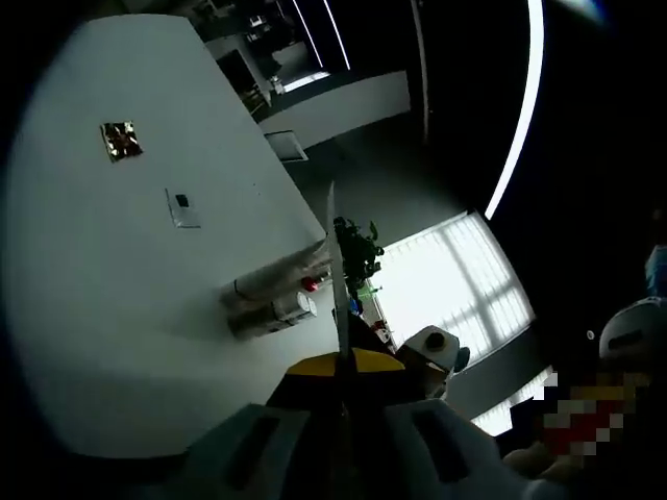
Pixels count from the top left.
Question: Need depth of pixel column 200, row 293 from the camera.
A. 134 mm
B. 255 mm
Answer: B

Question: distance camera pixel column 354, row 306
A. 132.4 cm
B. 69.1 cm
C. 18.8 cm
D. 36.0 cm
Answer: A

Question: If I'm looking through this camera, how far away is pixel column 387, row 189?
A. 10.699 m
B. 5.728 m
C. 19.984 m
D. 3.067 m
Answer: D

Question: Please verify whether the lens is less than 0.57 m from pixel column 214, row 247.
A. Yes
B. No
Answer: A

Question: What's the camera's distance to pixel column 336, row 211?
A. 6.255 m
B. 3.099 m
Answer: B

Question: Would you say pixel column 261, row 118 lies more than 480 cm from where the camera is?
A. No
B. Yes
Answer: A

